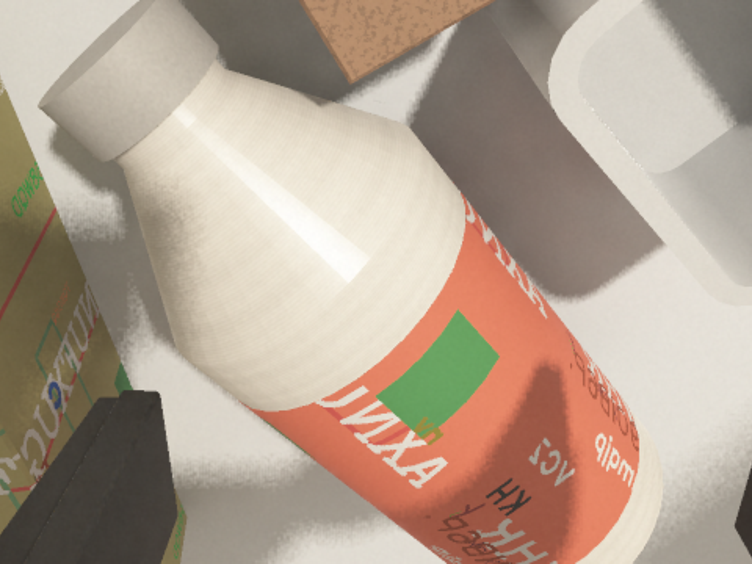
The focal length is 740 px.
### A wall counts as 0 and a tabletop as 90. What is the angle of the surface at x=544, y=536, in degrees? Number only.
80

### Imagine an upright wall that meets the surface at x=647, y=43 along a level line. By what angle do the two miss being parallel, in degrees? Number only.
90

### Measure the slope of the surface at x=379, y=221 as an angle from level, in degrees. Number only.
55

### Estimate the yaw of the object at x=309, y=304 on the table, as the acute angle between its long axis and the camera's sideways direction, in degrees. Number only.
53

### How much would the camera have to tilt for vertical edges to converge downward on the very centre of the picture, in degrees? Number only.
37

